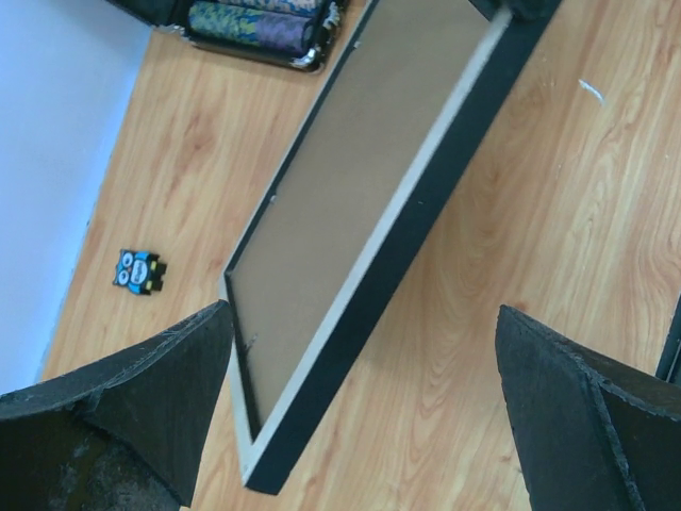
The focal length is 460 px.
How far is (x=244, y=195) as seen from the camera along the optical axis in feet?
1.834

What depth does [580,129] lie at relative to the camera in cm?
40.4

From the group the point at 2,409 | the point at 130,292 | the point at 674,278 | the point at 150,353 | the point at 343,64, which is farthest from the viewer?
the point at 130,292

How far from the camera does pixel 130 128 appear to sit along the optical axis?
26.10 inches

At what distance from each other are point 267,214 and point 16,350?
17.38 inches

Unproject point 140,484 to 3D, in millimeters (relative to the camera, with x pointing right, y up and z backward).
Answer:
(-39, -45, -91)

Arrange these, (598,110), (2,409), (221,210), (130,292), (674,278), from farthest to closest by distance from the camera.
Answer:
(130,292) > (221,210) > (598,110) > (674,278) > (2,409)

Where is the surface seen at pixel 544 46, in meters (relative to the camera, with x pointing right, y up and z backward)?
(0.195, 0.200, -0.428)

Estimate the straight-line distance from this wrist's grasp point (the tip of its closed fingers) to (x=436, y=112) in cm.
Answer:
13.6

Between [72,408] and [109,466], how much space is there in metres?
0.016

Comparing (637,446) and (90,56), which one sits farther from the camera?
(90,56)

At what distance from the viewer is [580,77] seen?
410 millimetres

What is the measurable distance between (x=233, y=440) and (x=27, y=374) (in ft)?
1.217

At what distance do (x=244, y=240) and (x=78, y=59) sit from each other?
0.344 metres

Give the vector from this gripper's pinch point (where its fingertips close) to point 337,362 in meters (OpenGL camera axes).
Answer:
(-0.008, -0.030, -0.061)

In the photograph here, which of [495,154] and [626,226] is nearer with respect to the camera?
[626,226]

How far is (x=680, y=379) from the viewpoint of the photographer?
13.63 inches

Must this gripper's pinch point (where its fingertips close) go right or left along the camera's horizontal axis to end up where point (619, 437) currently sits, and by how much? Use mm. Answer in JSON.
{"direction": "right", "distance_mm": 40}

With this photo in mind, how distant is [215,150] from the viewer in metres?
0.588

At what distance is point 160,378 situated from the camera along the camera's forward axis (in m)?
0.099

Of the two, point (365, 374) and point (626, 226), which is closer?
point (626, 226)

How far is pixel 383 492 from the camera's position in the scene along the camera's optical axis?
43.8 centimetres

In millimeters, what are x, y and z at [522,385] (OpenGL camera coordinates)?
(49, -35, -119)

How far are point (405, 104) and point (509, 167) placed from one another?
0.192 m

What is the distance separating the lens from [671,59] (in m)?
0.379

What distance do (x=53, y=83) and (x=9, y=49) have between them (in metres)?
0.056

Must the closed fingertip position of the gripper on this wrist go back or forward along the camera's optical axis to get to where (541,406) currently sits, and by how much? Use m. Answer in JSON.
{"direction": "back", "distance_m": 0.042}
